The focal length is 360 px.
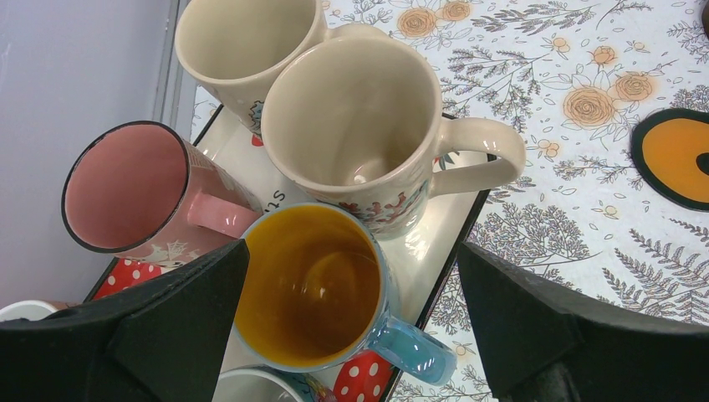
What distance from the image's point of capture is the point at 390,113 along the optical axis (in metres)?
0.234

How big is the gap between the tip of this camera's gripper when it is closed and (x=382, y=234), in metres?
0.121

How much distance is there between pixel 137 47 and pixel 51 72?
134mm

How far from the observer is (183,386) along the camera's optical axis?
0.313 ft

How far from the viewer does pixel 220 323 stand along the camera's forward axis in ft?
0.394

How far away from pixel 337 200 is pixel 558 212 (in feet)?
0.643

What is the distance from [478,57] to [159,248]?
1.029ft

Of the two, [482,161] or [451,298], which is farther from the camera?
[482,161]

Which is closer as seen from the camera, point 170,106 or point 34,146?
point 34,146

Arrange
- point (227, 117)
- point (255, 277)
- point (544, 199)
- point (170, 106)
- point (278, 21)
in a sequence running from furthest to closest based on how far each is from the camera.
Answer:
1. point (170, 106)
2. point (227, 117)
3. point (544, 199)
4. point (278, 21)
5. point (255, 277)

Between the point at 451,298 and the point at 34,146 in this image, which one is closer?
the point at 451,298

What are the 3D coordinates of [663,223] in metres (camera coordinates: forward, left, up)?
(0.264, -0.228, -0.013)

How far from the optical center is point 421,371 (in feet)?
0.564

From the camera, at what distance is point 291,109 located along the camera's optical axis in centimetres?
20.2

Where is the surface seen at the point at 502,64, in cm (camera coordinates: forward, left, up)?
(33.2, -13.6, 13.0)

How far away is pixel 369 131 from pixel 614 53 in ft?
0.793

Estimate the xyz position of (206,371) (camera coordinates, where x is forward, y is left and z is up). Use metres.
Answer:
(0.110, 0.046, -0.051)

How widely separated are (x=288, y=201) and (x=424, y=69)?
0.183 m

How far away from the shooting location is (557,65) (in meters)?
0.322

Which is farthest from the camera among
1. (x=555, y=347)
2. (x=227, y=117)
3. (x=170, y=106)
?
(x=170, y=106)

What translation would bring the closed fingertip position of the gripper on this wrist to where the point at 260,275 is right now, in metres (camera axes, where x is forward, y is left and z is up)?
(0.063, 0.054, -0.023)

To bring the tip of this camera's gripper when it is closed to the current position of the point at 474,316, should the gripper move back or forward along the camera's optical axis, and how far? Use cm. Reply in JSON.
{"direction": "back", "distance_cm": 2.1}

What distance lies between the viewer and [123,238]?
233mm

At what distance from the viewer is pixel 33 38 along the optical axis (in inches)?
12.28

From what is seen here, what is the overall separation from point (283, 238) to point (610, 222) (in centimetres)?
24.4

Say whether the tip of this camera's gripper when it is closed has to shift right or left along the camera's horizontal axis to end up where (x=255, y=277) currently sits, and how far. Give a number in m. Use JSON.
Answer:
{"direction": "left", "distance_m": 0.055}

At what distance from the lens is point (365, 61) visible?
0.201 meters
